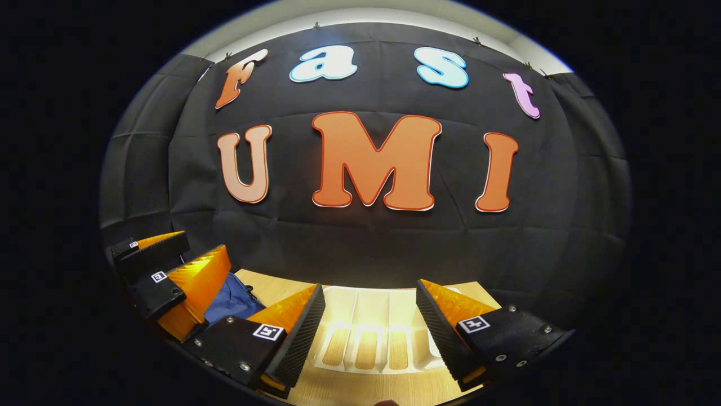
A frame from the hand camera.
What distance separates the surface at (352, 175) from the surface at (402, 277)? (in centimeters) about 45.6 cm
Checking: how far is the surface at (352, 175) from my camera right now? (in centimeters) about 48.3 cm
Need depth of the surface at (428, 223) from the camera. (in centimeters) about 52.7 cm
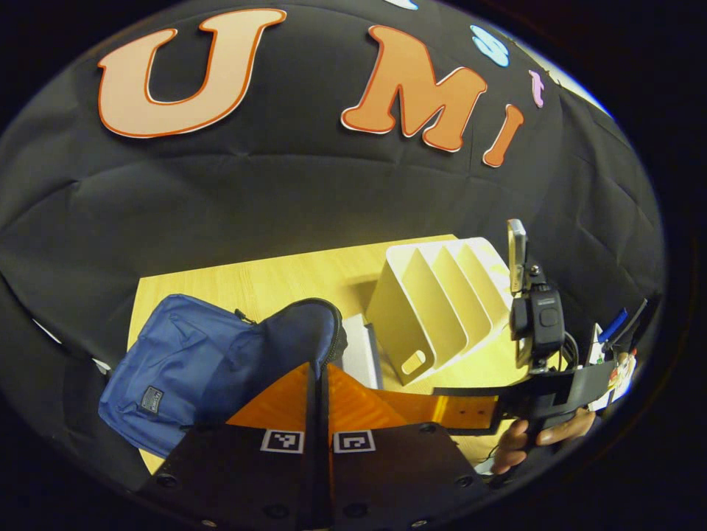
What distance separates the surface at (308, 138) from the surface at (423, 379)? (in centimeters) about 60.2 cm
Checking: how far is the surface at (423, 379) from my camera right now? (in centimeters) about 45.1 cm
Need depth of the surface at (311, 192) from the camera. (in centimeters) about 48.4 cm
